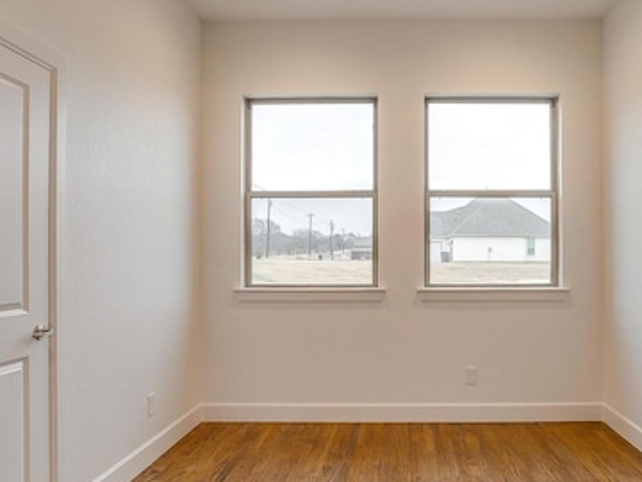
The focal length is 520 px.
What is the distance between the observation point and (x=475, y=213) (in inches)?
149

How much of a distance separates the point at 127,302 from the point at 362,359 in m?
1.62

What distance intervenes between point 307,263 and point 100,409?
1717mm

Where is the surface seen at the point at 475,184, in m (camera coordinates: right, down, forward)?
(1.16, -0.42, 3.79)

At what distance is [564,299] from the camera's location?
354 centimetres

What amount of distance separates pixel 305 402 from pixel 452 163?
6.71 feet

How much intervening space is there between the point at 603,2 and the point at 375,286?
250cm

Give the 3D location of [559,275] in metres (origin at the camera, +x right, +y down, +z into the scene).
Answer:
(1.74, 0.25, 3.62)

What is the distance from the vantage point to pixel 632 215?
310 centimetres

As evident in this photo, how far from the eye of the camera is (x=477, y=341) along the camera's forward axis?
11.9ft

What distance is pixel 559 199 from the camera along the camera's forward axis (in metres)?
3.66

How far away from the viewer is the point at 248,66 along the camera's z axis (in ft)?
13.0

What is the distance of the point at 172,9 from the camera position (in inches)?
140

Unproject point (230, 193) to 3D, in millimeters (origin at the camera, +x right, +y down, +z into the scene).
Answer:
(-623, -337, 3951)

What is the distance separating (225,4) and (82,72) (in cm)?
145

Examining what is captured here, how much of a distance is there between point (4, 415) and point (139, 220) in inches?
49.2

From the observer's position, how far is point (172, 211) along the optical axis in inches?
139

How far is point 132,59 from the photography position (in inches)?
121
